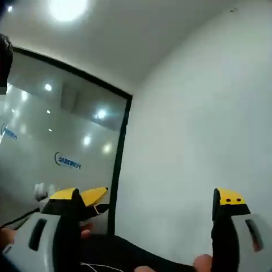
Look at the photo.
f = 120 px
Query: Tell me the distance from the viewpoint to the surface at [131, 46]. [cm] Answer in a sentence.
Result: The z-distance from the camera to the surface at [131, 46] is 105.1 cm.
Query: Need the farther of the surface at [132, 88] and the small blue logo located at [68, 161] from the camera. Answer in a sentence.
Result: Seen from the camera, of the surface at [132, 88] and the small blue logo located at [68, 161] the further one is the surface at [132, 88].
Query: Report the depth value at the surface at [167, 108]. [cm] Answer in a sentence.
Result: Relative to the camera, the surface at [167, 108] sits at a depth of 77.5 cm.
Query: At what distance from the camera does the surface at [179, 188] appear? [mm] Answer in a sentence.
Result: The z-distance from the camera to the surface at [179, 188] is 473 mm.
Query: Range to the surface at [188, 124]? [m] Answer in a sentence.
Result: Measured from the camera, the surface at [188, 124] is 0.569 m away.
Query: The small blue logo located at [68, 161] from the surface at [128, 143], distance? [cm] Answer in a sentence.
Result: A string stretched from the small blue logo located at [68, 161] to the surface at [128, 143] would measure 54.9 cm.
